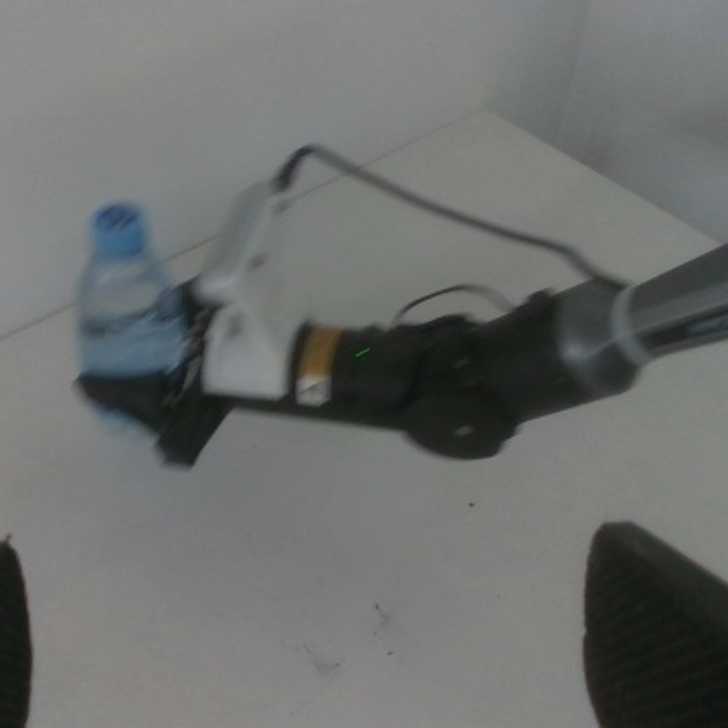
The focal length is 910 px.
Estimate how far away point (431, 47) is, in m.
0.86
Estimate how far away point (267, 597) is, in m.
0.58
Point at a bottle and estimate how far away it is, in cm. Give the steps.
Pixel: (130, 304)
Endpoints: (132, 205), (132, 375)
Size in pixels = 375 - 205 = 170 px
Real size ~ 10.3 cm
Depth = focal length * real size / size in pixels = 910 * 10.3 / 170 = 55.1 cm
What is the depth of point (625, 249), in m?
0.79
